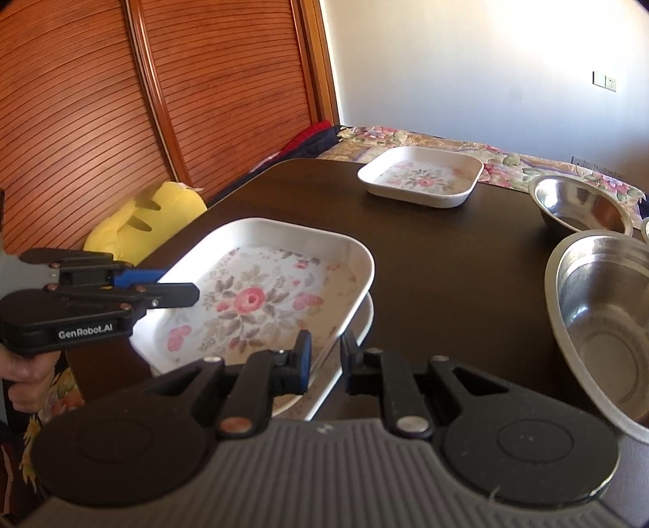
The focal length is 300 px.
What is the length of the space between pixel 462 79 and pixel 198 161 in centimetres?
163.2

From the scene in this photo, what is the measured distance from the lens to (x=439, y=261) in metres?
0.25

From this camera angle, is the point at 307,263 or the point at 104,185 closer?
the point at 307,263

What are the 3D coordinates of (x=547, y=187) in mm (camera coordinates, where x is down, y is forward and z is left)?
(-89, 263, -247)

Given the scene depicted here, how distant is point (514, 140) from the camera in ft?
4.98

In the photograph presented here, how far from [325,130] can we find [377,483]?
1319 millimetres

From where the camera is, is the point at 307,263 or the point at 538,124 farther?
the point at 538,124

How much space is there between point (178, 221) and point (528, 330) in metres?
0.72

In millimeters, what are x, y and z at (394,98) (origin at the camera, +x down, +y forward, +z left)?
(-1175, 1830, -469)

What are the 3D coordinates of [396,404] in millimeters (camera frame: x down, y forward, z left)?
(32, 64, -16)

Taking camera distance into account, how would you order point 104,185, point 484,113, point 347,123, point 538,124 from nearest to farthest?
point 104,185, point 538,124, point 484,113, point 347,123

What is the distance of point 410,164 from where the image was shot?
1.340 ft

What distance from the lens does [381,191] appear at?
1.115 ft

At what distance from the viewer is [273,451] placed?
1.95 inches

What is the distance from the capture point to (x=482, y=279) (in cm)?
22.8

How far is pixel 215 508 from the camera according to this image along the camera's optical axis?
3.4 cm

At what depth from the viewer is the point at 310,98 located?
1147mm

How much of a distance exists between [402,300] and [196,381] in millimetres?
183

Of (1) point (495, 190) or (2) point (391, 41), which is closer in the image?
(1) point (495, 190)

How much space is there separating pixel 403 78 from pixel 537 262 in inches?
77.18

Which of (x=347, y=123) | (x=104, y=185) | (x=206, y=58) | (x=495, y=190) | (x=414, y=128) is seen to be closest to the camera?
(x=495, y=190)

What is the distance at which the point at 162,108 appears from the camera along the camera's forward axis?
0.67 m

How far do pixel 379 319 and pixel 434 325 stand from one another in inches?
1.61
